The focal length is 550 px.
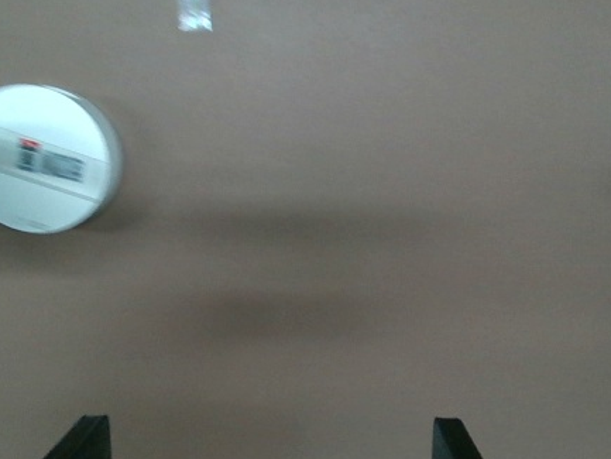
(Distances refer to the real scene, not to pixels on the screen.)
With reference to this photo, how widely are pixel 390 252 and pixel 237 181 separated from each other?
15.1 cm

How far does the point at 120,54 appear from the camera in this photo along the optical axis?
449mm

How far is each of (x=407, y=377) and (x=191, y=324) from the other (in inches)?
8.30

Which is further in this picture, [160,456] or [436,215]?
[160,456]

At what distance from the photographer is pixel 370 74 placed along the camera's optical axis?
0.463 meters

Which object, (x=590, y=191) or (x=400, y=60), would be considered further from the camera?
(x=590, y=191)

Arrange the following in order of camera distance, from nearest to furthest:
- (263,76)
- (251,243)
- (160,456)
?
(263,76)
(251,243)
(160,456)

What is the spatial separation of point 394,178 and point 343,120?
68 mm

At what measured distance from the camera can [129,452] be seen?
0.527m

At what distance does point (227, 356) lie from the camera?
0.511m

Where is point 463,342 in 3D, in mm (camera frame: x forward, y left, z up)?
(520, -151, -107)

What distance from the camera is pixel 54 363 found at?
0.504 m

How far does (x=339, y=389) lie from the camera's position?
1.719ft

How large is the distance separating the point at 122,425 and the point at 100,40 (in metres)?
0.350

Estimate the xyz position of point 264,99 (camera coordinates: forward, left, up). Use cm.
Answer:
(46.3, 3.5, 11.0)

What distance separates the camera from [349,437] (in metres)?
0.536

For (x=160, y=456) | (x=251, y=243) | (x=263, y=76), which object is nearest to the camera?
(x=263, y=76)

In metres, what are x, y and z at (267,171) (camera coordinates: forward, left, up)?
(0.476, 0.033, 0.050)

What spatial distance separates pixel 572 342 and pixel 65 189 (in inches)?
18.99

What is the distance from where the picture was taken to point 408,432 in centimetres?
53.8

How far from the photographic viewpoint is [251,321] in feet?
1.657

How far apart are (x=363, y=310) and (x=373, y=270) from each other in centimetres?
3.9

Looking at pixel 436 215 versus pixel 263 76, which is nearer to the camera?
pixel 263 76
